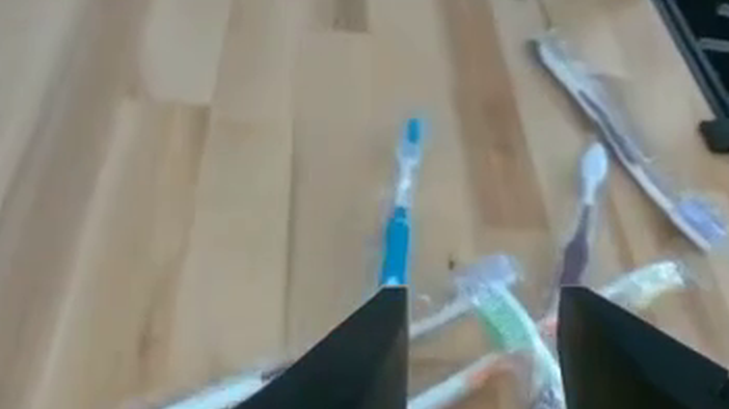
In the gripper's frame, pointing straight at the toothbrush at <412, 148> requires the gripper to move down.
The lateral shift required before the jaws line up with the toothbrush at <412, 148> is 22 millimeters left.
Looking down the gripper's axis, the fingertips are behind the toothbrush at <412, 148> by 255 millimeters.
